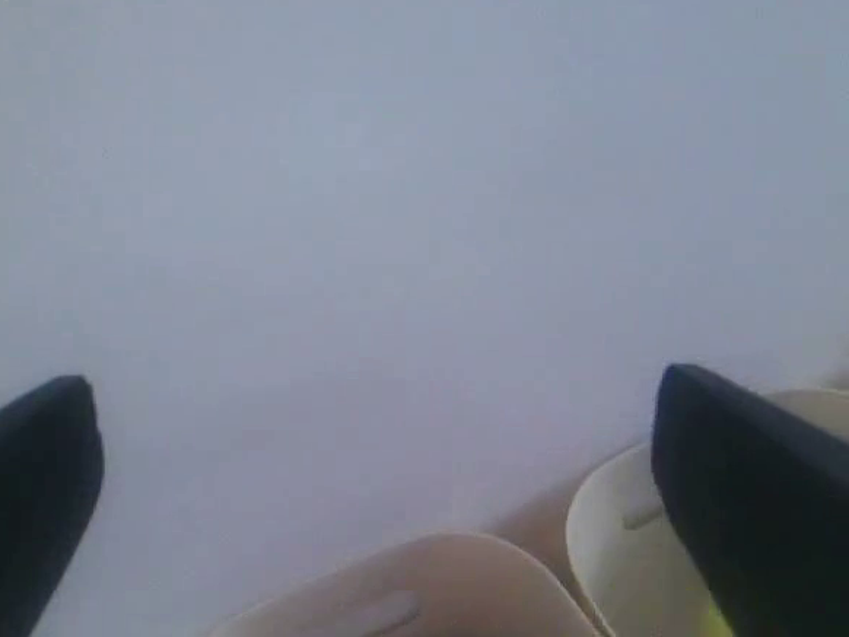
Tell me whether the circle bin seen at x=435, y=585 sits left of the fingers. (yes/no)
No.
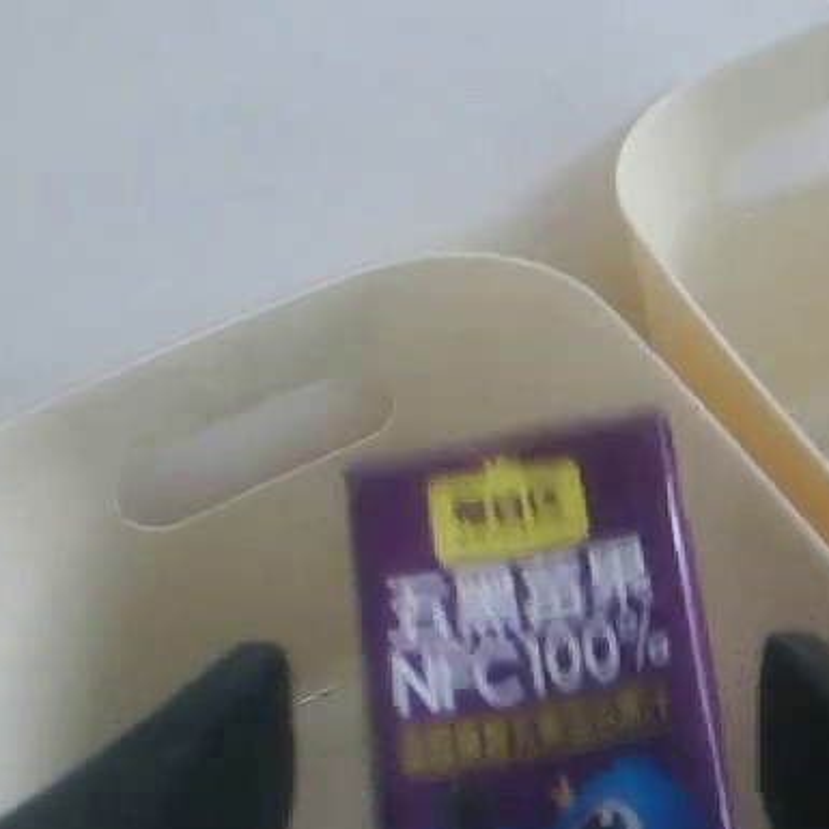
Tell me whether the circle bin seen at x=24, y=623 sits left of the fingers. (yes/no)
Yes.
